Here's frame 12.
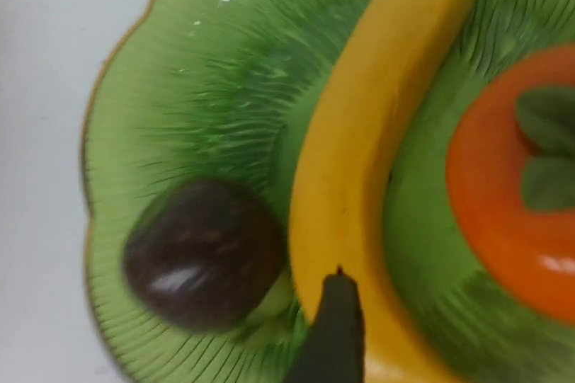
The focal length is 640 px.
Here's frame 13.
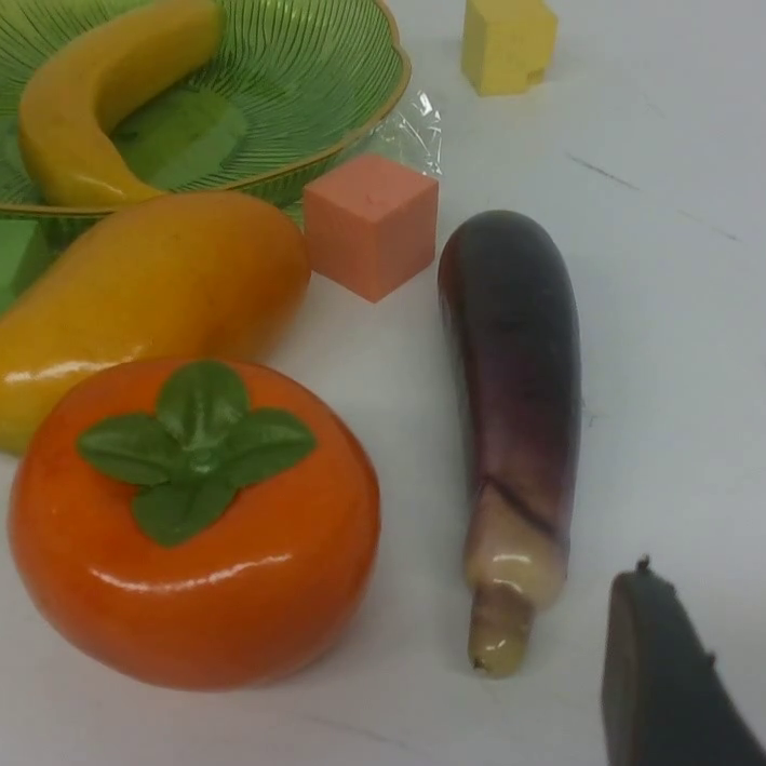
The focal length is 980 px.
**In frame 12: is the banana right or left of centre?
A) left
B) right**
B)

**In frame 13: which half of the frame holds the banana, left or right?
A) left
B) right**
A)

